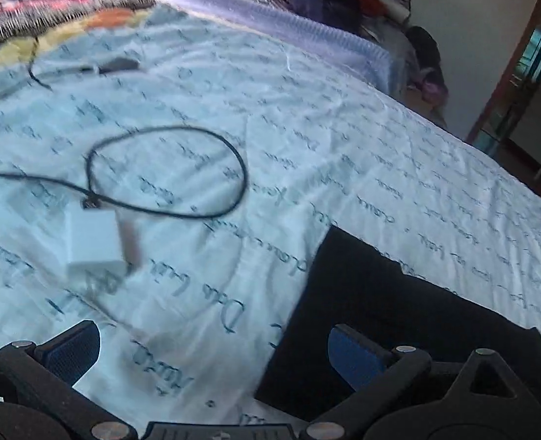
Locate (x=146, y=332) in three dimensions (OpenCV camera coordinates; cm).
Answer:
(-7.6, 7.0, 21.2)

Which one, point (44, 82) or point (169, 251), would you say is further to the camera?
point (44, 82)

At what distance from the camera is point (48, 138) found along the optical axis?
12.01 inches

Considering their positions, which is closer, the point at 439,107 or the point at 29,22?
the point at 29,22

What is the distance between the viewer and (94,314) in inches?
8.11

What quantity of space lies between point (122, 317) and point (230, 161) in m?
0.205

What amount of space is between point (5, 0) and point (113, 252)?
1042mm

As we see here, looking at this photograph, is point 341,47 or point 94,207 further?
point 341,47

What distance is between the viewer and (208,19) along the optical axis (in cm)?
75.6

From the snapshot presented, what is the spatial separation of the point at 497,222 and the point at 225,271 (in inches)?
18.75

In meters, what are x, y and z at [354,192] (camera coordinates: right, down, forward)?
(0.096, -0.031, 0.410)

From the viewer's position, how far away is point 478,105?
2.290m

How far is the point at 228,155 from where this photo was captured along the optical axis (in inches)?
14.79

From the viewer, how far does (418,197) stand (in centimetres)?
46.0

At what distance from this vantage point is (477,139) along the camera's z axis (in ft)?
8.618

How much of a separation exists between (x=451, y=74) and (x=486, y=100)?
32.5cm

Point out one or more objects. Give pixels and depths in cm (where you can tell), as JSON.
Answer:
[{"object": "white charger", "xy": [94, 243], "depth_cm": 23.2}, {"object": "black pants", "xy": [395, 303], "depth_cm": 30.0}, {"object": "black cable", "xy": [169, 208]}]

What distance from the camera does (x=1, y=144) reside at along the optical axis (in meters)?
0.279
